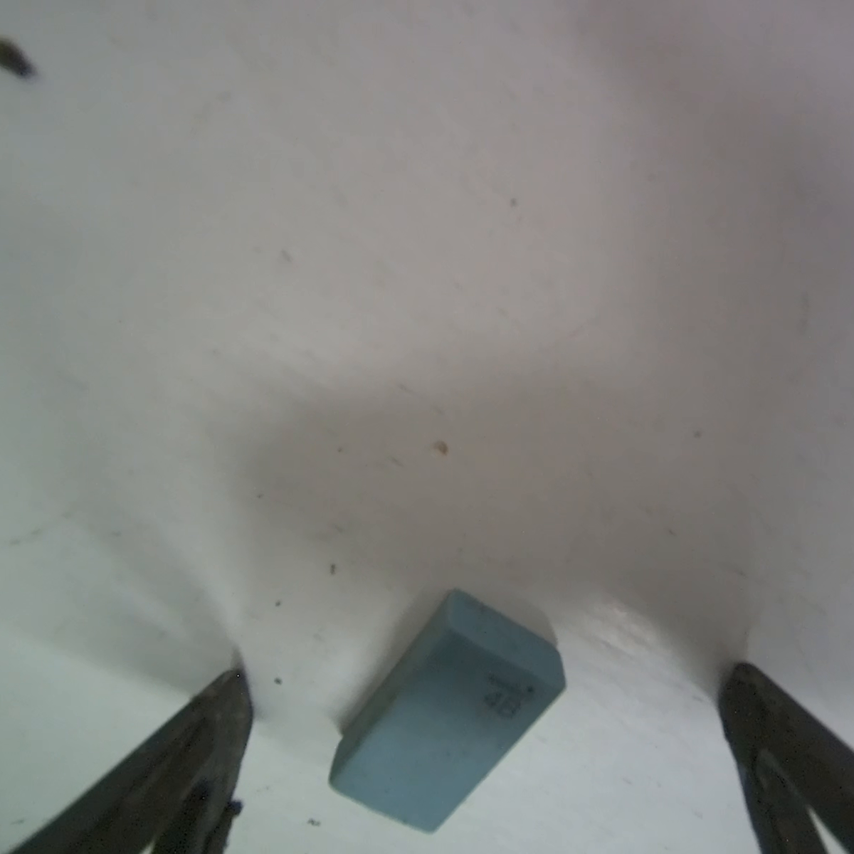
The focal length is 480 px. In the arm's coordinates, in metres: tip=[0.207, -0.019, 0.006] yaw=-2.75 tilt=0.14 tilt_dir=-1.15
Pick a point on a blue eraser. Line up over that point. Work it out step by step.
Blue eraser: at (451, 709)
Going straight down, the gripper lands at: (492, 691)
Offset right in the picture ≈ -0.007 m
Offset up in the picture ≈ 0.006 m (measured in the arm's xy plane; from this camera angle, the point appears below the landing spot)
Picture right, in the arm's axes = (cos(yaw), sin(yaw)) = (cos(-2.75), sin(-2.75)) = (-0.924, -0.382)
Picture up, in the arm's axes = (-sin(yaw), cos(yaw)) = (0.382, -0.924)
Move = offset right × picture right + offset up × picture up = -0.007 × (-0.924, -0.382) + 0.006 × (0.382, -0.924) = (0.009, -0.003) m
Target = tip + move = (0.207, -0.019) + (0.009, -0.003) = (0.216, -0.022) m
Distance to move = √(0.009² + (-0.003)²) = 0.009 m
Lined up to begin with (within 0.02 m)? 0.009 < 0.02, so yes
